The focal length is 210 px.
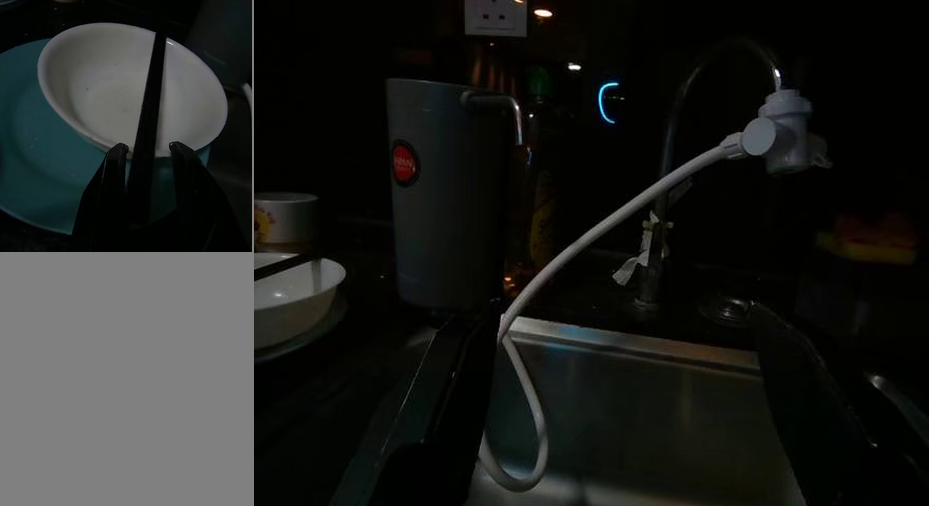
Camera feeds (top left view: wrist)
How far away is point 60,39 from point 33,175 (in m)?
0.107

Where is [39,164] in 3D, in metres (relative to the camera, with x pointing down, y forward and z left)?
(0.029, 0.164, 0.065)

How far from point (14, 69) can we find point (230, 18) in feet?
0.763

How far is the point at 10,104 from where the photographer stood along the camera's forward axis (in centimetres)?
18.5

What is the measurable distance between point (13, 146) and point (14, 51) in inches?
4.02

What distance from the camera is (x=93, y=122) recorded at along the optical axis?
0.182m

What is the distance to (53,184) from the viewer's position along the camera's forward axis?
157 millimetres

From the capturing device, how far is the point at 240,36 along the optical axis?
0.237 metres

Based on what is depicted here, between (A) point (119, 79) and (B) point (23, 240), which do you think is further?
(A) point (119, 79)

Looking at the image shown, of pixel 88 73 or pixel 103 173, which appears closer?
pixel 103 173

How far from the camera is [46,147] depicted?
0.173m

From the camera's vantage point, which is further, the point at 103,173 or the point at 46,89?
the point at 46,89

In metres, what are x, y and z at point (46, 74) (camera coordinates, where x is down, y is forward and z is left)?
(-0.038, 0.158, 0.058)

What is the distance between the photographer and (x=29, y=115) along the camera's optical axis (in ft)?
0.611

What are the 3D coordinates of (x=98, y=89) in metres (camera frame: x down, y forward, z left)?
(-0.035, 0.202, 0.025)

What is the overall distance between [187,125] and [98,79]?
0.307ft

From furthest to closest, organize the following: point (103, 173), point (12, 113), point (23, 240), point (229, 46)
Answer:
point (229, 46) → point (12, 113) → point (23, 240) → point (103, 173)

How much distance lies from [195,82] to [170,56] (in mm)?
36

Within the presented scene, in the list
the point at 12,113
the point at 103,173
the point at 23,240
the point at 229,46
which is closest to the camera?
the point at 103,173

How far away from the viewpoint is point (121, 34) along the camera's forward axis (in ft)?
0.661

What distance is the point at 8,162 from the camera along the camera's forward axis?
157 mm

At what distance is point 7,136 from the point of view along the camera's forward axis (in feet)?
0.557

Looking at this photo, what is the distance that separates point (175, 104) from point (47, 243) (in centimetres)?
15.3
